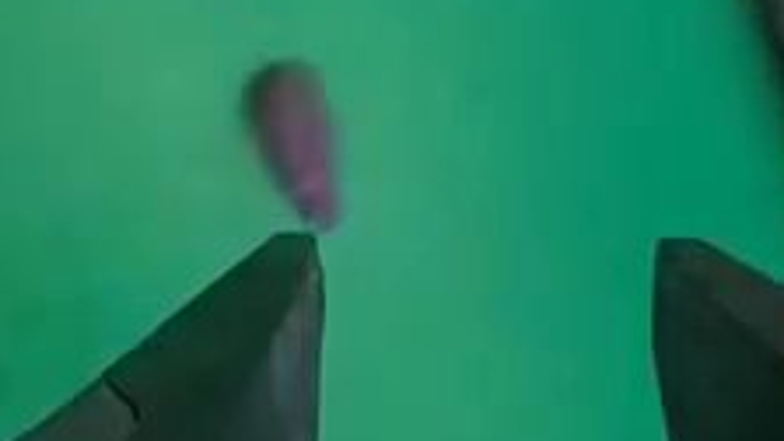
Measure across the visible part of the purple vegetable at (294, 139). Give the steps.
Actual size: about 5.8 cm
Endpoints: (276, 63), (316, 226)
Size in pixels = sqrt((316 - 276)^2 + (226 - 63)^2) = 168 px
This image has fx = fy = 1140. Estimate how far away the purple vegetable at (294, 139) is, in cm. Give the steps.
Depth = focal length * actual size / size in pixels = 1140 * 5.8 / 168 = 39.4 cm
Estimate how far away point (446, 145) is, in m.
0.419
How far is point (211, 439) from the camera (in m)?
0.067
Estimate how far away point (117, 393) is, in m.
0.072
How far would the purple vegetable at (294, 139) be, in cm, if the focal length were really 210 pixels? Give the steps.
Depth = focal length * actual size / size in pixels = 210 * 5.8 / 168 = 7.2 cm
